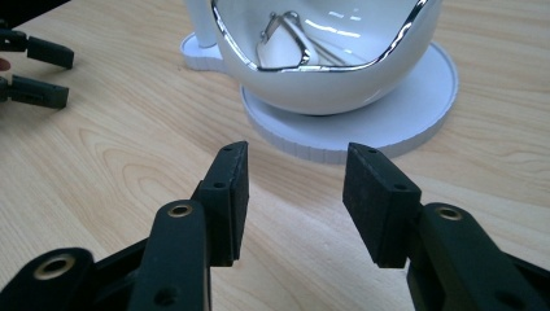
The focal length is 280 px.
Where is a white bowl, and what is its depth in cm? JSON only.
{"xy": [319, 55], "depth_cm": 18.1}
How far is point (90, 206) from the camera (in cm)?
19.7
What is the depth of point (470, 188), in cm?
16.7
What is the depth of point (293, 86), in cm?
15.1
